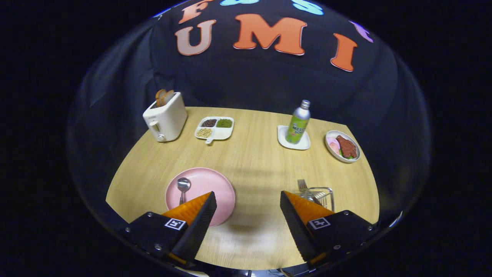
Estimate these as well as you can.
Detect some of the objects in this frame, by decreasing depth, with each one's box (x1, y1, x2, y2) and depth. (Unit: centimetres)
1. white divided dish: [194, 117, 234, 144], 48.7 cm
2. white divided dish: [277, 125, 311, 150], 47.5 cm
3. brown meat piece: [336, 135, 357, 159], 41.7 cm
4. white toaster: [143, 92, 188, 142], 38.7 cm
5. green bottle: [286, 100, 310, 144], 38.3 cm
6. metal fork: [298, 179, 308, 192], 33.8 cm
7. pink plate: [165, 168, 235, 227], 33.7 cm
8. metal spoon: [177, 177, 191, 205], 31.3 cm

